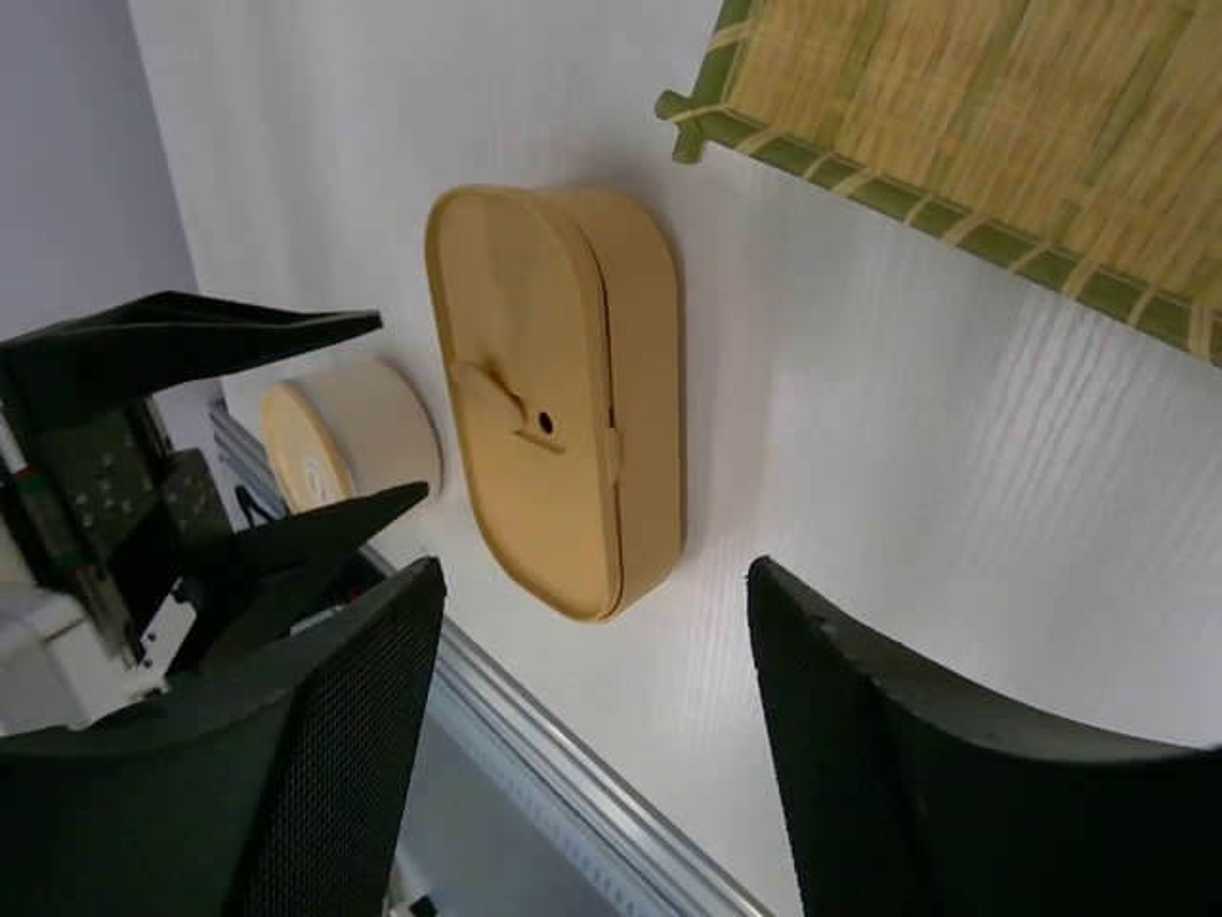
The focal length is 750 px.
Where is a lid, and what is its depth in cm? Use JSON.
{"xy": [516, 285], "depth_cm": 28.6}
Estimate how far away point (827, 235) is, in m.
0.240
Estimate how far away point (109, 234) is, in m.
0.717
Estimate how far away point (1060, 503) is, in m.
0.217
